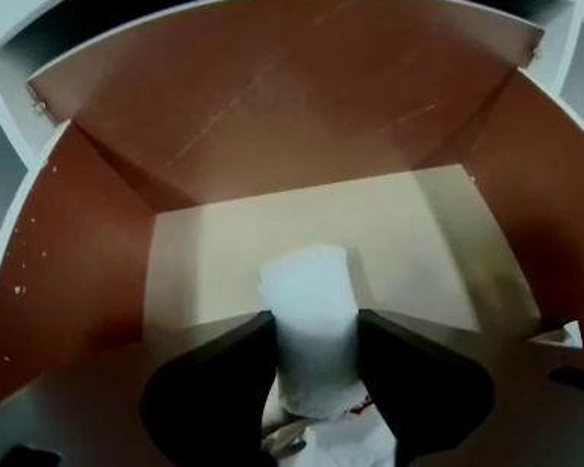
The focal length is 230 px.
- The point at (324, 189): more than 0.075 m from the lens or not?
= Yes
- Guess how far the point at (415, 189) is from the lens. (Unit: meters) Just the number.
= 0.165
- How far from the camera would you say the point at (359, 266) is in meters? Just the number.
= 0.144
- Work out how far the point at (415, 189) is from the point at (324, 189). (Unit: meters) Just the number.
= 0.074
- Depth of the point at (425, 239) from the viewer in meters? Just the number.
= 0.147
- Which is nearest the camera out of the point at (146, 111) and the point at (484, 295)?
= point at (146, 111)
- Tell me how far into the scene the point at (377, 241) sits, measured from the camera. (Unit: meters) Just the number.
= 0.151
- Determine the distance from the point at (146, 111) to the point at (359, 266). (Unit: meters) Just the number.
= 0.152
